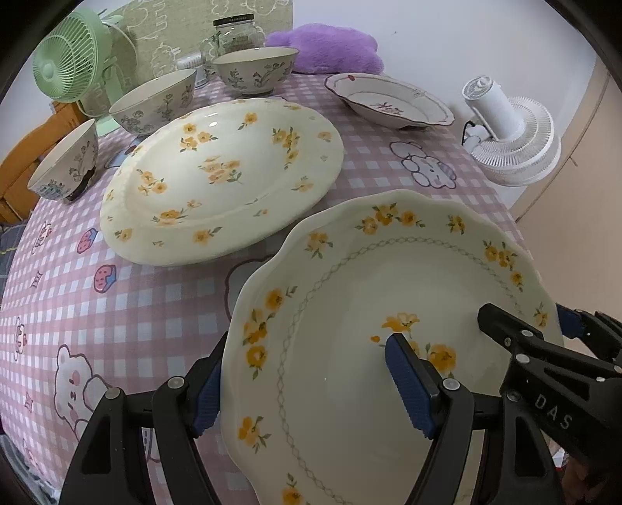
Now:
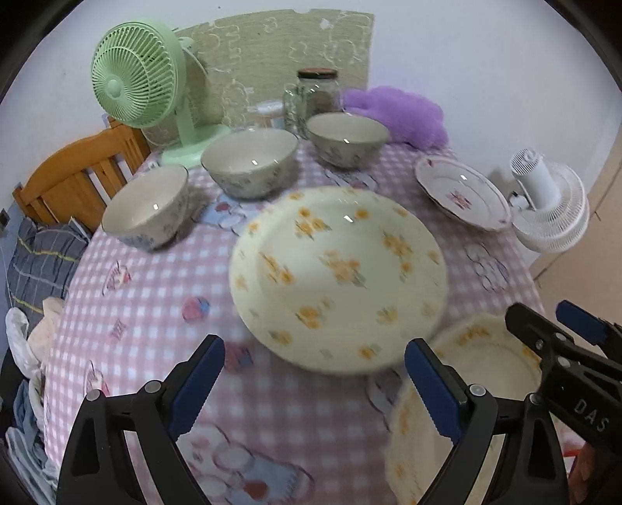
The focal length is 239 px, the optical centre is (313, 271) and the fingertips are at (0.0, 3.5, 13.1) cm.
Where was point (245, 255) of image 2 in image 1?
[121, 173]
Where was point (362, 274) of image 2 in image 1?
[240, 171]
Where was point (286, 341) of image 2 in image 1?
[126, 238]
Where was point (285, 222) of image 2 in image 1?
[170, 140]
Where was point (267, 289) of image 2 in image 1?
[132, 198]
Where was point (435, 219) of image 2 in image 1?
[354, 123]
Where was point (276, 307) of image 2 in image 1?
[134, 211]
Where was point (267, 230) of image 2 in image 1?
[148, 149]
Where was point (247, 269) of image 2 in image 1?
[118, 183]
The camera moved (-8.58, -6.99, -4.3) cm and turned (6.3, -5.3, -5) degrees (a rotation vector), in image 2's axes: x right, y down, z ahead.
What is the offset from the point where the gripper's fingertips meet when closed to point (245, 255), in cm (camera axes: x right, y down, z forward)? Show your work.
In image 1: (121, 173)
Lens distortion: too large to triangulate
Estimated depth ≈ 21.7 cm
Right of the camera = (x − centre x) × depth ÷ focal length = (245 − 313) × 21.7 ÷ 239 = -6.2 cm
Down from the camera = (y − centre y) × depth ÷ focal length = (255 − 271) × 21.7 ÷ 239 = -1.5 cm
Offset = (right, down, depth) − fingertips = (-6.2, -1.5, 21.7) − (0.0, 3.5, 13.1) = (-6.2, -5.0, 8.6) cm
Between the fingers? no
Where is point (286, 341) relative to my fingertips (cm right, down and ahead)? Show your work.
In image 1: (126, 238)
Lens distortion: too large to triangulate
Estimated depth ≈ 17.2 cm
Right of the camera ≈ -2.0 cm
Down from the camera ≈ 5.2 cm
Offset = (right, down, depth) − fingertips = (-2.0, 5.2, 17.2) − (0.0, 3.5, 13.1) = (-2.0, 1.7, 4.1) cm
Between the fingers? no
